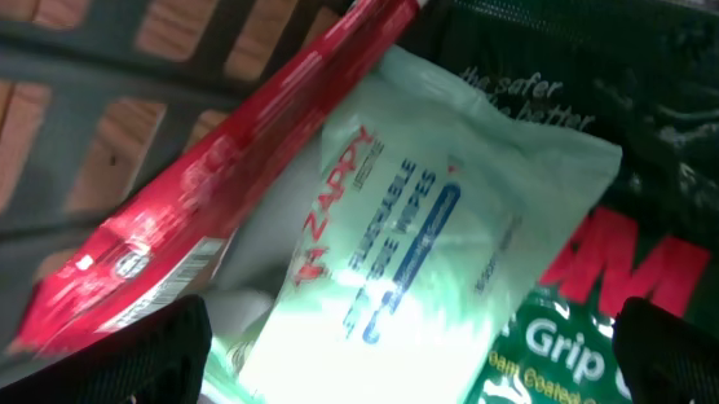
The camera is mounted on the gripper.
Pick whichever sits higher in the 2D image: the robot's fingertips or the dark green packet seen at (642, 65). The dark green packet seen at (642, 65)
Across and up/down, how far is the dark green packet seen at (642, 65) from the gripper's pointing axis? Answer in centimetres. Right 6.9 cm; up 4.6 cm
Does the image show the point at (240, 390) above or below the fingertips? Below
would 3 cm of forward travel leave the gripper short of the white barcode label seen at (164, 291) No
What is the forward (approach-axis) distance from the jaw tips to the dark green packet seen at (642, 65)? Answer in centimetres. About 5.2 cm
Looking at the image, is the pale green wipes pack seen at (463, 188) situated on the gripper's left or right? Right
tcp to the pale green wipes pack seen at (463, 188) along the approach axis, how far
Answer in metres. About 0.029 m
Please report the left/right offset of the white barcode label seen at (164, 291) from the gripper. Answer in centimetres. Left 6.2 cm
